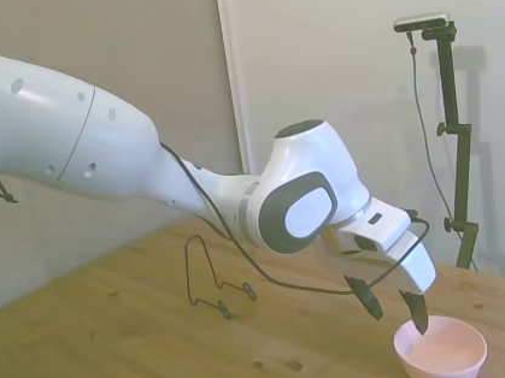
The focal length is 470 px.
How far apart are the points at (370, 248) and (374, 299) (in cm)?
18.0
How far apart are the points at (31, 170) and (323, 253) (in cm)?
44.5
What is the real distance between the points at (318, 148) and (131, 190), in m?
0.231
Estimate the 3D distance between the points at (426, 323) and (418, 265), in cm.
13.0
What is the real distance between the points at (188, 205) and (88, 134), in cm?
21.1
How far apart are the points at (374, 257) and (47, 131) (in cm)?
42.9
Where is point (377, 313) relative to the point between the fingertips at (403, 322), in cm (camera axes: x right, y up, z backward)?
-3.2, 0.4, -2.7
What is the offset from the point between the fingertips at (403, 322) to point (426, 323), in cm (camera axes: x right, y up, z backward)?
1.9, 1.4, 4.6
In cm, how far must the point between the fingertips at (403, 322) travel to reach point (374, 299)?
5.3
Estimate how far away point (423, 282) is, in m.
0.591
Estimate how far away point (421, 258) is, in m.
0.593
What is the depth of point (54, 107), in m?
0.412
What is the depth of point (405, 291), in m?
0.637
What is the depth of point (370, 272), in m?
0.659
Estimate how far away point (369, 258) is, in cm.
64.5
